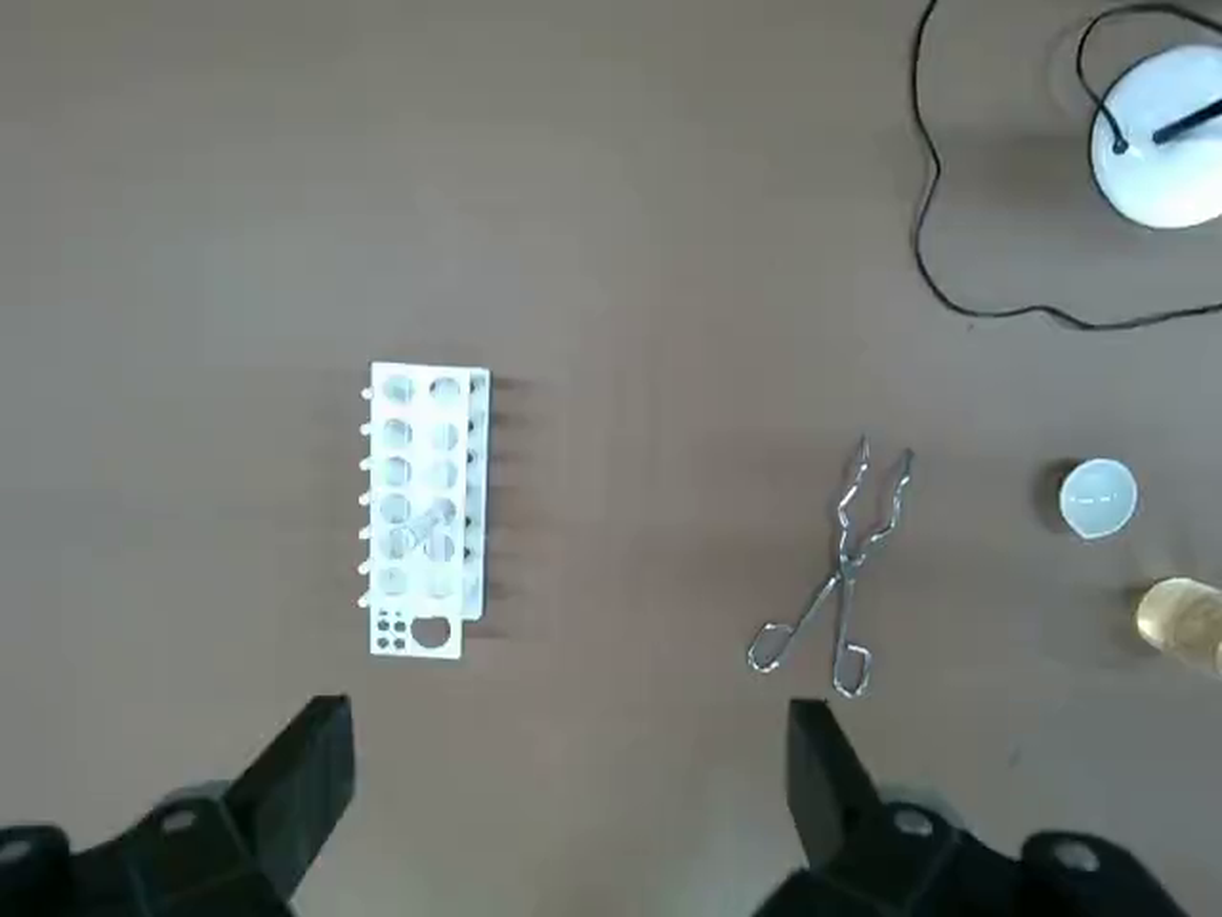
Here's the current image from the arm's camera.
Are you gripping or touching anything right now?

No, there is nothing between my gripper fingers.

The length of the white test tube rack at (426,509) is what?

About 220 mm.

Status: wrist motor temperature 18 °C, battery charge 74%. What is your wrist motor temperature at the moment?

18 °C

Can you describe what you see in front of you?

A brownish tabletop holds a white rack with round holes, a pair of metal tongs, a small white cup, a yellowish cylindrical object and a round white base with a black cable, with two dark gripper fingers at the bottom.

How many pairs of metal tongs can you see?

One pair

